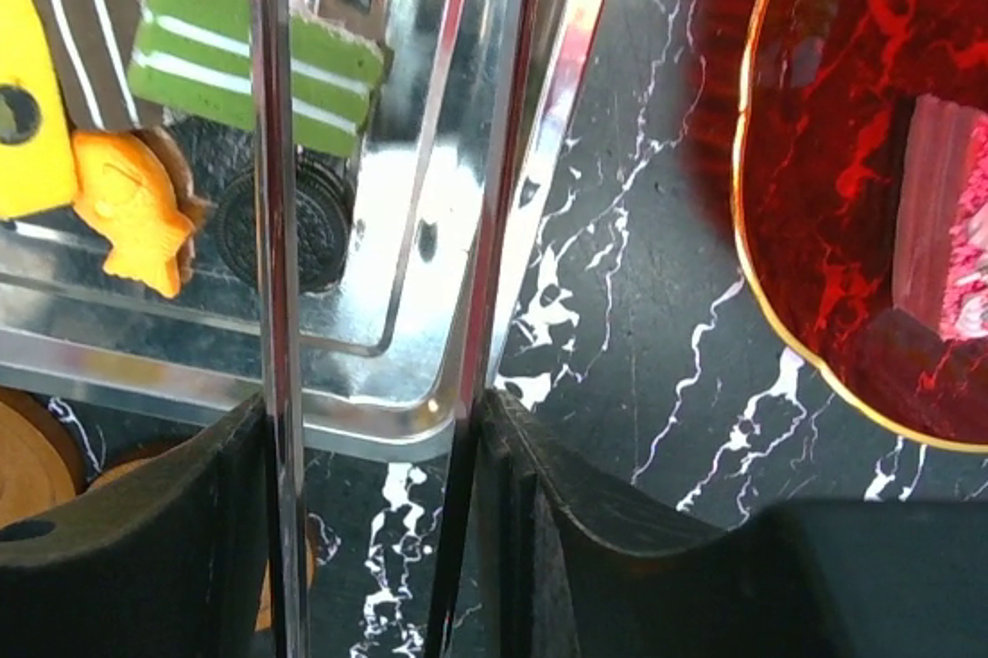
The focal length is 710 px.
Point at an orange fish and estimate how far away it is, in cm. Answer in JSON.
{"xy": [137, 217], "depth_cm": 23.6}
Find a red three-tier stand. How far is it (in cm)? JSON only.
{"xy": [863, 190], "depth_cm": 23.3}
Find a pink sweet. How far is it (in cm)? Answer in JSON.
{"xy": [944, 226], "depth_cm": 21.0}
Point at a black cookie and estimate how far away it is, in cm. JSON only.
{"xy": [321, 225], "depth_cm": 23.8}
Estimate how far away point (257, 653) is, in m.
0.367
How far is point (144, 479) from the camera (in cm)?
9.1
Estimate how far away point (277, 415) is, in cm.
13.7
